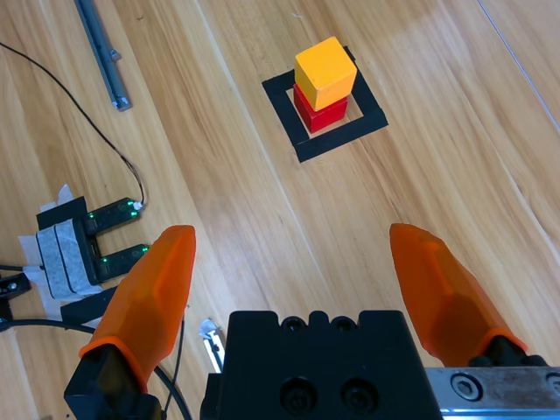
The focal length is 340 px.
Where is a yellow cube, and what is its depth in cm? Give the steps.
Pixel: (325, 70)
Edges: (299, 87), (351, 59)
Size in pixels = sqrt((351 - 299)^2 + (87 - 59)^2) = 59 px
Actual size: about 5.1 cm
Depth = focal length * actual size / size in pixels = 340 * 5.1 / 59 = 29.4 cm
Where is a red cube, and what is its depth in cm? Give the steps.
Pixel: (316, 120)
Edges: (294, 106), (341, 118)
Size in pixels = sqrt((341 - 294)^2 + (118 - 106)^2) = 49 px
Actual size: about 5.0 cm
Depth = focal length * actual size / size in pixels = 340 * 5.0 / 49 = 34.7 cm
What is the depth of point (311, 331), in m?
0.08
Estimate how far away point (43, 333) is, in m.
0.35
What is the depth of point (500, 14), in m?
0.37
